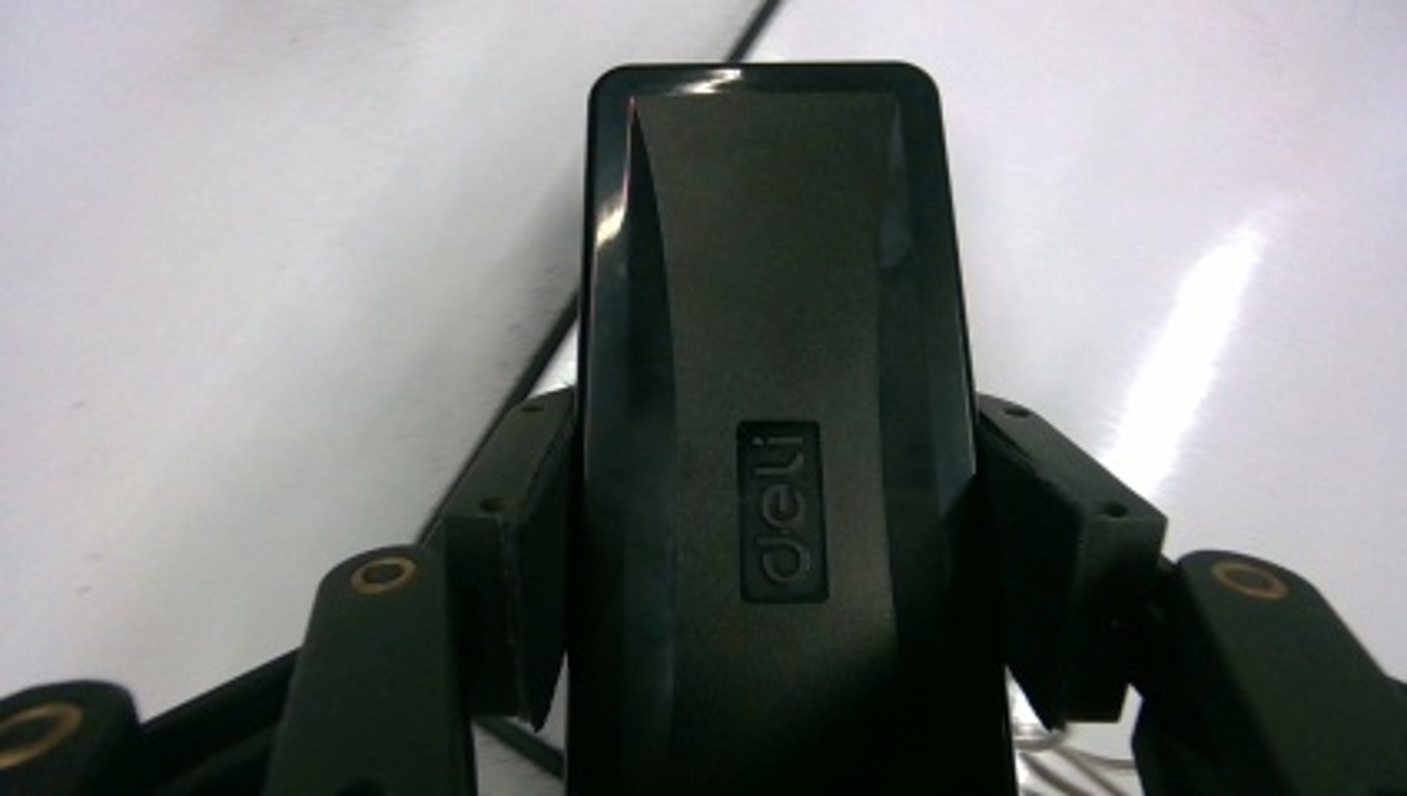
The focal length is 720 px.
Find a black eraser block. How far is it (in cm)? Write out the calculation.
Location: (771, 449)
Endpoints: (582, 430), (973, 426)
Apparent span = √((973 − 582)² + (430 − 426)²) = 391 px
True span ≈ 4.2 cm
Distance from the camera = focal length × true span ÷ apparent span = 720 × 4.2 ÷ 391 = 7.7 cm
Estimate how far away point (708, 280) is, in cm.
8.2
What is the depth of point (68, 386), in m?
0.13
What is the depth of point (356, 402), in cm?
12.7
